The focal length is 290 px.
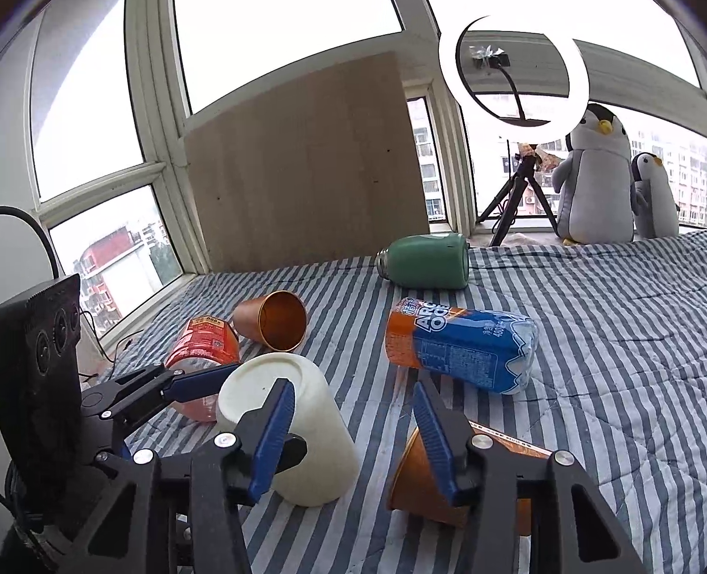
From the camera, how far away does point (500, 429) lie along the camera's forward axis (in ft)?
0.590

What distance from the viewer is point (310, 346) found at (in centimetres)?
34.0

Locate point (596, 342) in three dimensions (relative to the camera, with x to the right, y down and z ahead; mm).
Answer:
(254, 51, 219)

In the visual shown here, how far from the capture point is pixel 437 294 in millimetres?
378

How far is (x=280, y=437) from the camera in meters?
0.090

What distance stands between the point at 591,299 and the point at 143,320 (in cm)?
89.8

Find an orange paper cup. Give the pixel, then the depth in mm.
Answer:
(421, 481), 113 mm

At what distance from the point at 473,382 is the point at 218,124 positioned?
70.9 cm

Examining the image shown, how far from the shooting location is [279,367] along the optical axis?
16.6 centimetres

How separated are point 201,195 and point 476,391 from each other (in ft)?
2.368

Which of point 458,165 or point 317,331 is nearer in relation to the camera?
point 317,331

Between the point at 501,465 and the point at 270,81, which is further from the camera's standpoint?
the point at 270,81

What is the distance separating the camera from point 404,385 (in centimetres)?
25.1

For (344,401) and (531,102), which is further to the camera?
(531,102)

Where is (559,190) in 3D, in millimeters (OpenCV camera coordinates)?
(405, -200, 444)

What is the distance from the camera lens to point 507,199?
47.6 cm

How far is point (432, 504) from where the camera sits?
0.359ft

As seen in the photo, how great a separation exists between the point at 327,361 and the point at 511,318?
0.639 feet
